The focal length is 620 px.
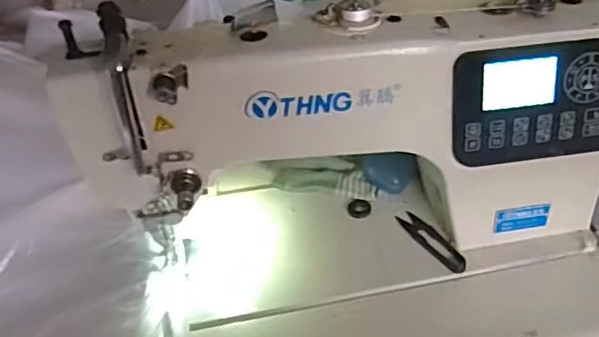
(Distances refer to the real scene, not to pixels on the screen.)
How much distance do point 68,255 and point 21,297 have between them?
0.181 feet

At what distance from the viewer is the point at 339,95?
0.481 metres

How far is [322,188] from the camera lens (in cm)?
67.6

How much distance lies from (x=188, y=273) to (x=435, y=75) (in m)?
0.305

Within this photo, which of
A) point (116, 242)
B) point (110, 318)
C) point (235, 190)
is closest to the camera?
point (110, 318)

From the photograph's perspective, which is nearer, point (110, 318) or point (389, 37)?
point (389, 37)

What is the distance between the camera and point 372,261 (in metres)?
0.599

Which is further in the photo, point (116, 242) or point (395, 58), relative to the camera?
point (116, 242)

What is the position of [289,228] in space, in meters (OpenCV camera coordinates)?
(-0.009, 0.061, 0.643)

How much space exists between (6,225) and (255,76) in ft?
1.004

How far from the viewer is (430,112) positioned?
1.608 feet

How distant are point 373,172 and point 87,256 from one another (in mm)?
296

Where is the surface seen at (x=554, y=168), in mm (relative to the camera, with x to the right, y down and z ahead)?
(260, 0, 601)

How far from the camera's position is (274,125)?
0.494 m

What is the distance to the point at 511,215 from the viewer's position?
1.867 ft

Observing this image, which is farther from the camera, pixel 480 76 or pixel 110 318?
pixel 110 318

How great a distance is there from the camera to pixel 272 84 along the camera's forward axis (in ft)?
1.544

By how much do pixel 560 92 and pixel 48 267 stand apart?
1.529 ft

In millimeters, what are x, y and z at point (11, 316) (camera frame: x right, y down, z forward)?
(-232, 120, 540)

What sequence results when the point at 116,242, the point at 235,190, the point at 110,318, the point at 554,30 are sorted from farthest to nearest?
the point at 235,190 → the point at 116,242 → the point at 110,318 → the point at 554,30

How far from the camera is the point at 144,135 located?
0.485m

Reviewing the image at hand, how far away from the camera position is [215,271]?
24.08 inches

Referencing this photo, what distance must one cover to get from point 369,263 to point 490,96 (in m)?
0.207
